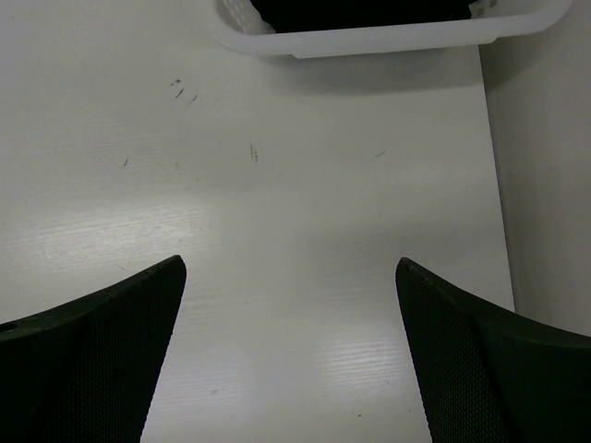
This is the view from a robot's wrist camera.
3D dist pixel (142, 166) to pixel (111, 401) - 277 mm
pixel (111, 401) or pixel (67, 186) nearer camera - pixel (111, 401)
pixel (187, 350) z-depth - 334 mm
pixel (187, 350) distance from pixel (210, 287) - 62 mm
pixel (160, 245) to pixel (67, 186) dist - 99 mm
